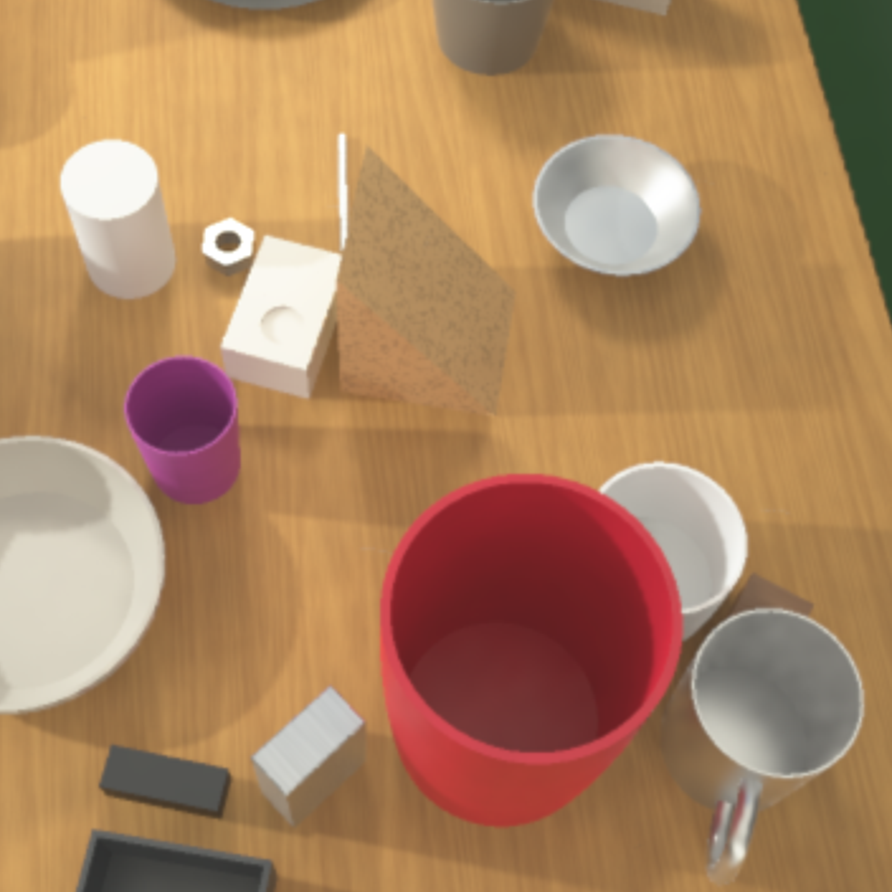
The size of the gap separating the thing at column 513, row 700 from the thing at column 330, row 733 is 1.0 cm.
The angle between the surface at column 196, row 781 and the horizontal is 0 degrees.
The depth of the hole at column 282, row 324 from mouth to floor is 0.3 cm.
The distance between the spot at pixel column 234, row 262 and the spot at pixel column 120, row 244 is 7.1 cm.
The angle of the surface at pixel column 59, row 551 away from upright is 90 degrees.
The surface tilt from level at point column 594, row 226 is 0 degrees.
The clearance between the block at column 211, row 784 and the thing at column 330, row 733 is 1.6 cm.
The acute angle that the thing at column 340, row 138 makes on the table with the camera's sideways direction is 87 degrees.
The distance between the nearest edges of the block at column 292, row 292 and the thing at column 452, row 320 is 0.8 cm.
